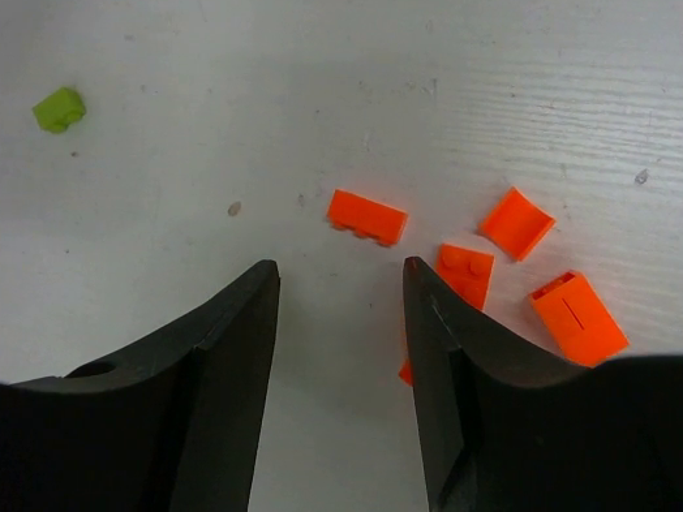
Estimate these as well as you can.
Prompt: If the small orange lego located at x=588, y=336 got shoved toward the lime green brick located at x=61, y=108, would it move to the right from the camera's view?
A. no B. yes
Response: A

Prompt: Which is safer from a crop that removes the bottom part of the photo, the small orange lego located at x=588, y=336 or the lime green brick located at x=61, y=108?
A. the small orange lego B. the lime green brick
Response: B

Prompt: When shrinking the frame from the left edge only, which survives the crop longest, the lime green brick located at x=61, y=108 or the small orange lego located at x=588, y=336?
A. the small orange lego B. the lime green brick
Response: A

